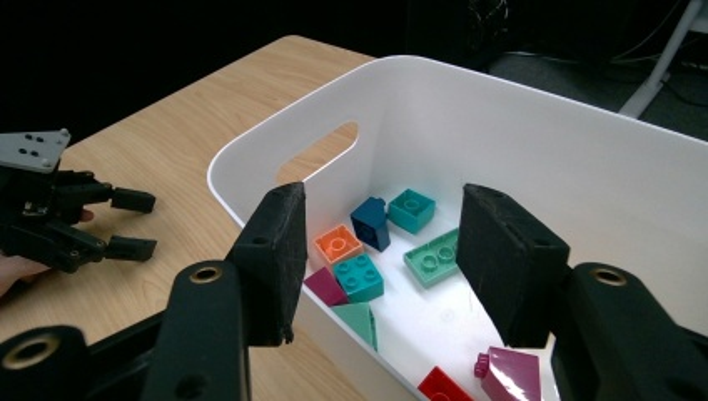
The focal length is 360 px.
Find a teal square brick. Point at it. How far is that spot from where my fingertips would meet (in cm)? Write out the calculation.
Where the fingertips would meet: pixel (382, 221), depth ≈ 11.2 cm
Teal square brick: pixel (358, 274), depth ≈ 28.7 cm
Ahead = object depth - fingertip depth = 28.7 - 11.2 = 17.5 cm
Right of the fingertips ≈ -0.5 cm
Down from the fingertips ≈ 5.2 cm
Total distance = √(ahead² + right² + down²) = √(17.5² + (-0.5)² + 5.2²) = 18.3 cm
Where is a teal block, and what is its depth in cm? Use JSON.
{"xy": [431, 263], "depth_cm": 30.1}
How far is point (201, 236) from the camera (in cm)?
37.4
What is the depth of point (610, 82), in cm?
156.7
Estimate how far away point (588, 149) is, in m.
0.214
